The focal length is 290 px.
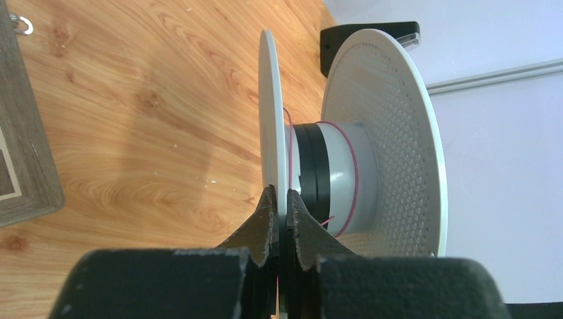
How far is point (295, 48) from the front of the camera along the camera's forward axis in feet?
1.839

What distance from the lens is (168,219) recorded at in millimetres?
319

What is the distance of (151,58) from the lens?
1.029ft

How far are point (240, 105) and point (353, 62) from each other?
253 mm

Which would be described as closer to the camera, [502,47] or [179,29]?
[179,29]

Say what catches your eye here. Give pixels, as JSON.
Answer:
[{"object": "black band", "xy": [312, 176]}, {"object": "spool", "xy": [269, 113]}, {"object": "thin red cable", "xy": [356, 174]}]

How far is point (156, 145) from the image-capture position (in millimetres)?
312

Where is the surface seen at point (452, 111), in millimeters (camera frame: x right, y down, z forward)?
(509, -156, 875)

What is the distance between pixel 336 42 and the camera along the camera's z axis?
625mm

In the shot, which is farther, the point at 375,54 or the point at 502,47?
the point at 502,47

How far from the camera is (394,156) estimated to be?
0.163 metres

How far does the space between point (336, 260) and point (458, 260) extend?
15 millimetres

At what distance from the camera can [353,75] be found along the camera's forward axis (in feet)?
0.660

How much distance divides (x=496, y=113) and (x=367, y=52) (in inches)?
32.71

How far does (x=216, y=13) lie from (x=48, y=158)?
28.5 cm

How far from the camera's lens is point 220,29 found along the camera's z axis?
0.400m

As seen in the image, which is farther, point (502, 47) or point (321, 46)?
point (502, 47)

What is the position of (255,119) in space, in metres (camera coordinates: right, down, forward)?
(-0.049, -0.066, 0.449)
